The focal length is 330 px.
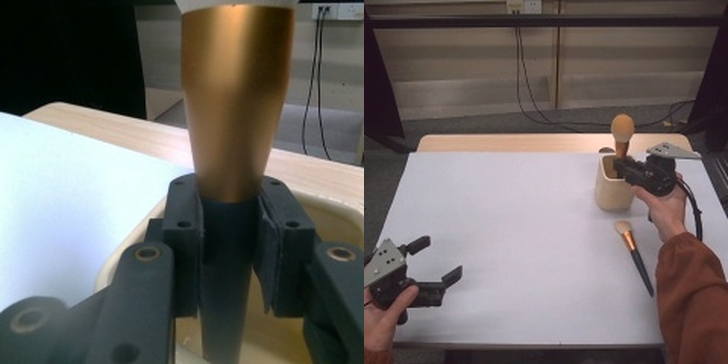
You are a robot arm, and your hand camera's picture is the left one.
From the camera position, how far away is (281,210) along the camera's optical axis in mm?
83

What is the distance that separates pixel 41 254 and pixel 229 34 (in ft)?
0.848

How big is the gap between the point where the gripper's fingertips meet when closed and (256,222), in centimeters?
2.3

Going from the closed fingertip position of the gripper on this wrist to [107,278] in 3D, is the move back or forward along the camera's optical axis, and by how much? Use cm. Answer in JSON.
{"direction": "back", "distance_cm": 2.4}

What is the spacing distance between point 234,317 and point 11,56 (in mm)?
1209

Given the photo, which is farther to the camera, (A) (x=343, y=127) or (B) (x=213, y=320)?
(A) (x=343, y=127)

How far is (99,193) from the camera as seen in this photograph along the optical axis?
33.3 cm

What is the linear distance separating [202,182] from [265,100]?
1.09 inches

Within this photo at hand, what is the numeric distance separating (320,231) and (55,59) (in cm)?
132.2

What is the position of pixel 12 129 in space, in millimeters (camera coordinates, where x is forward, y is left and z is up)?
(484, 244, 76)

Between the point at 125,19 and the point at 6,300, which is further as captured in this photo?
the point at 125,19

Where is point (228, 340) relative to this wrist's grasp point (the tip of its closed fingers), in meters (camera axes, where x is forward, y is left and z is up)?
(0.002, -0.003, -0.047)

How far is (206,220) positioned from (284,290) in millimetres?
26

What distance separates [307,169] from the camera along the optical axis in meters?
0.347

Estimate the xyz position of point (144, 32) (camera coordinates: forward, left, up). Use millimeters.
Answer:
(1559, 175, 706)

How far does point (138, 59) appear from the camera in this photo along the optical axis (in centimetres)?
130.3

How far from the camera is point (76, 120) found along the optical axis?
531mm

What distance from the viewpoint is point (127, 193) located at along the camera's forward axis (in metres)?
0.327

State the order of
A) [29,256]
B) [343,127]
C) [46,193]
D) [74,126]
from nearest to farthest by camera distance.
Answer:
[29,256] < [46,193] < [74,126] < [343,127]

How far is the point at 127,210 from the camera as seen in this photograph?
30.7 centimetres

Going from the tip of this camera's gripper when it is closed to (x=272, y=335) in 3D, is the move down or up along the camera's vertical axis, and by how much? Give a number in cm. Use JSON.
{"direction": "down", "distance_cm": 8.2}

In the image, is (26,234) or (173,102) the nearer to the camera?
(26,234)

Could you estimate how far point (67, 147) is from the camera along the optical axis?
1.371 ft

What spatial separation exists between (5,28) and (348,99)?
4.034ft

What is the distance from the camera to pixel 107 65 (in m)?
1.301

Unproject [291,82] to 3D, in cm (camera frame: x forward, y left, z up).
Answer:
(132.2, -44.8, 40.5)

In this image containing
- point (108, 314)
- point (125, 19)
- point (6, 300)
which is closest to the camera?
point (108, 314)
